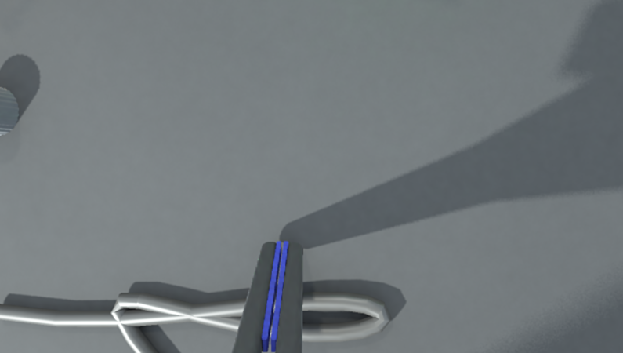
Depth to point <71, 108>, please.
[1] 88 mm [2] 154 mm
[2] 154 mm
From this vantage point, how far off is point <231, 226>?
[1] 80 mm [2] 142 mm [3] 45 mm
[2] 142 mm
Range to point <441, 57>?
[1] 67 mm [2] 36 mm [3] 234 mm [4] 125 mm
[4] 125 mm
Which one is closer up, point <391, 68> or point <30, 201>?
[1] point <30, 201> [2] point <391, 68>
[2] point <391, 68>
I need the actual distance from point <71, 108> to point <30, 201>, not the on-screen one.
[1] 88 mm [2] 42 mm [3] 20 mm [4] 186 mm
[2] 42 mm
What's the z-distance of point <84, 210> from the camera?
[1] 154 mm [2] 98 mm
[1] 154 mm
How far from the camera would you say point <217, 190> is?
[1] 77 mm [2] 143 mm
[2] 143 mm
